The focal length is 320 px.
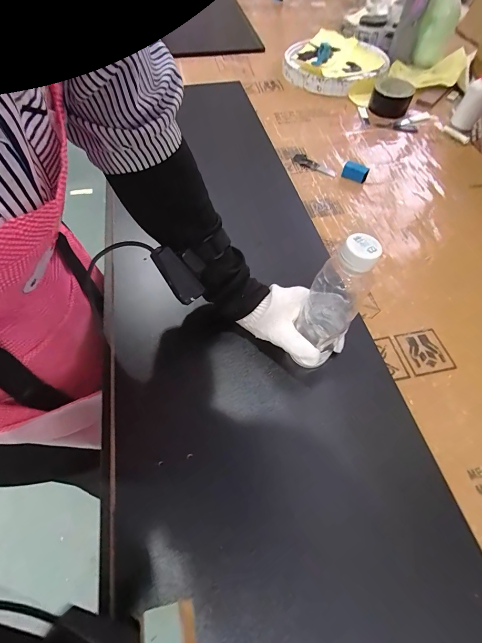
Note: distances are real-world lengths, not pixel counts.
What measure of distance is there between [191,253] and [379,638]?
417 millimetres

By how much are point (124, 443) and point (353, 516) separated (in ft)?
0.86

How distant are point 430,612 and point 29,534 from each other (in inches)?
40.03

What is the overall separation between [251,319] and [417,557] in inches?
11.49

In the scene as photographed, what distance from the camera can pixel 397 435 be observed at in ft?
1.21

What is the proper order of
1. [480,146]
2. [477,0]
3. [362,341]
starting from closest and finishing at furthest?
[362,341] < [480,146] < [477,0]

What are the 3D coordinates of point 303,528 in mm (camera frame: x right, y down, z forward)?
(68, 224, 350)

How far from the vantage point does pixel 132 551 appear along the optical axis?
0.31m

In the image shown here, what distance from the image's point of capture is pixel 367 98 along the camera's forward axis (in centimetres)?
73.6

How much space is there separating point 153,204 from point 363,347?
1.037 ft

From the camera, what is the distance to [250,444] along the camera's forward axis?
38.5cm

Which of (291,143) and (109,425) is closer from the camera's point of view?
(109,425)

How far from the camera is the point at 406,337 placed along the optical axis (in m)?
0.44

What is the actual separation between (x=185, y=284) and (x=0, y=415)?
0.25m

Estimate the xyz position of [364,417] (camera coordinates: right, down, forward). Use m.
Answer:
(0.150, 0.116, 0.388)

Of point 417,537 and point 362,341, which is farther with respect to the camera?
point 362,341

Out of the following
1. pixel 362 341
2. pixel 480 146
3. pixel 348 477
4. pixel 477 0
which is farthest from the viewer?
pixel 477 0

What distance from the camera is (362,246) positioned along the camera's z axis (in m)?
0.27

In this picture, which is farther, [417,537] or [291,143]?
[291,143]

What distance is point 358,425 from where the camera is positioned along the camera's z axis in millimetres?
386

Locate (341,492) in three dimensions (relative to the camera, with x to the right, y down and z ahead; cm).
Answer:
(11.4, 19.2, 36.2)

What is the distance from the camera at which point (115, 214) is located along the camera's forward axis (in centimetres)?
53.7

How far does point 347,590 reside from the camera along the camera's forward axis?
0.32 metres
